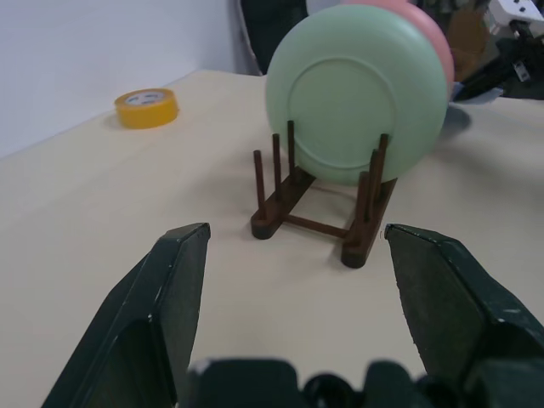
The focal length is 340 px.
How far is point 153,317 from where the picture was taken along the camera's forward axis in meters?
0.060

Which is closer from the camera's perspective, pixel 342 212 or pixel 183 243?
pixel 183 243

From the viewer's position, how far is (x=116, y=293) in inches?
2.52

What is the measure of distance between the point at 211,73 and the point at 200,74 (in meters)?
0.027

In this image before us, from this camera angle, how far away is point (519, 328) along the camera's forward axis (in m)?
0.059

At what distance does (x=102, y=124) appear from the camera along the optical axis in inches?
23.41

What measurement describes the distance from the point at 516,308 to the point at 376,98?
24.8 cm

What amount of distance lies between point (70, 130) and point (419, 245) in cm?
64.6

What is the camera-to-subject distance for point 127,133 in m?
0.559

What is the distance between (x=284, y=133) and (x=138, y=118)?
1.077 ft

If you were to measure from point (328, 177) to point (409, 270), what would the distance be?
26.6 cm

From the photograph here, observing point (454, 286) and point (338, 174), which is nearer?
point (454, 286)

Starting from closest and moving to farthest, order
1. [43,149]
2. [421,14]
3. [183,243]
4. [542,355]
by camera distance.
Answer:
1. [542,355]
2. [183,243]
3. [421,14]
4. [43,149]

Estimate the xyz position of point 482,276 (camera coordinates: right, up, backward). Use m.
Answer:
(0.042, -0.014, -0.067)

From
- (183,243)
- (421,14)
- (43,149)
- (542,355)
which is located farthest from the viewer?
(43,149)

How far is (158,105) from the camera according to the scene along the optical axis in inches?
22.18

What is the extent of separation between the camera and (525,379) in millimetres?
52

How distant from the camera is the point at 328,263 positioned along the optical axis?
0.309m

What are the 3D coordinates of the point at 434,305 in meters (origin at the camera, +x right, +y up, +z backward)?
(0.036, -0.022, -0.074)

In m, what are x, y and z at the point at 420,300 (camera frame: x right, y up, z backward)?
(0.037, -0.023, -0.082)

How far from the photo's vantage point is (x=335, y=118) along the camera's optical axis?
1.004 ft

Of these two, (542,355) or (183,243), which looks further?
(183,243)
